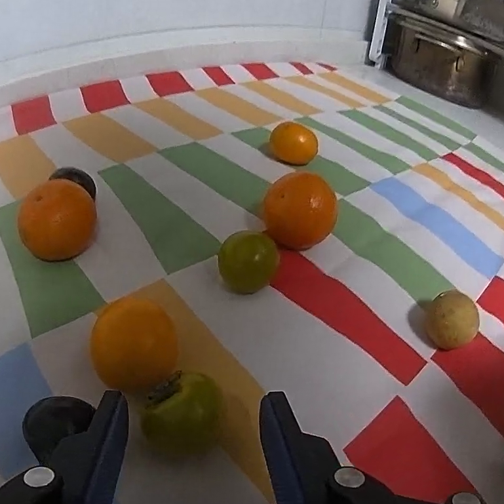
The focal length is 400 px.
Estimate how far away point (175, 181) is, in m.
0.25
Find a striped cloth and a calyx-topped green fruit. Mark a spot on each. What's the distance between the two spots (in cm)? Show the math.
Striped cloth: at (395, 445), depth ~ 13.4 cm
Calyx-topped green fruit: at (182, 412), depth ~ 12.0 cm
Difference across the image ~ 8.4 cm
Depth difference = 13.4 - 12.0 = 1.4 cm
Straight-line distance = sqrt(difference across the image**2 + depth difference**2) = sqrt(8.4**2 + 1.4**2) = 8.5 cm
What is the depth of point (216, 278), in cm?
19.3
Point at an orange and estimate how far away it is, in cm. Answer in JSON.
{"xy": [134, 343], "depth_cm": 13.5}
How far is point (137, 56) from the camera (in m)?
0.36
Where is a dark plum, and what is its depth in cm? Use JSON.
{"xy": [58, 422], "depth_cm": 11.7}
